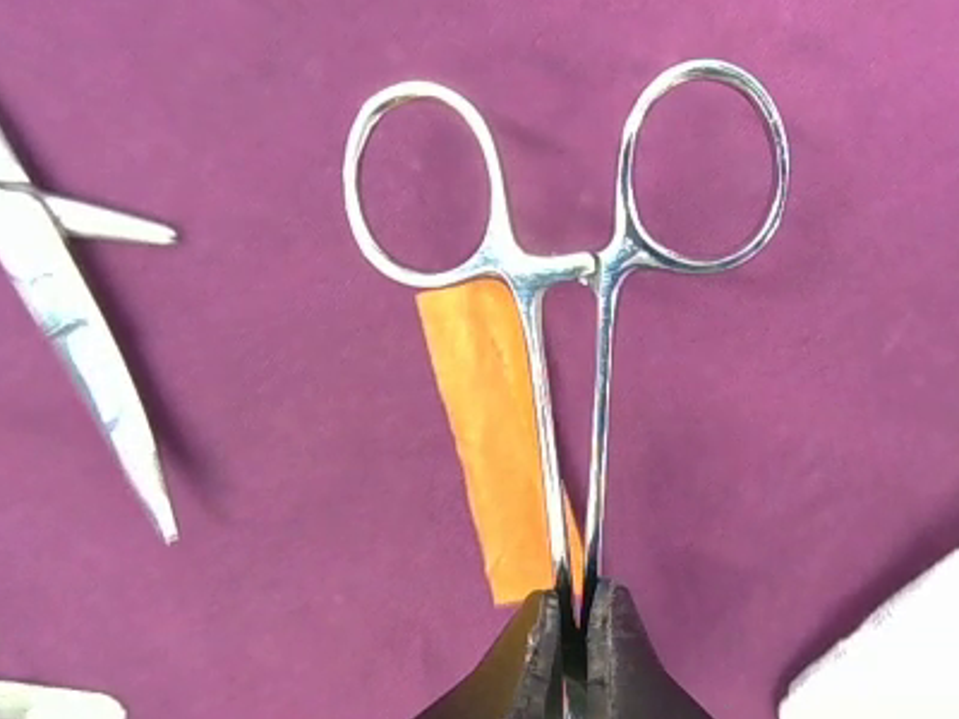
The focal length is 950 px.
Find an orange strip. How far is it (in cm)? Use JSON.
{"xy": [473, 329], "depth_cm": 16.6}
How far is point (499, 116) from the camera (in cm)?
15.6
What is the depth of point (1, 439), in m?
0.18
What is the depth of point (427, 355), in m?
0.17
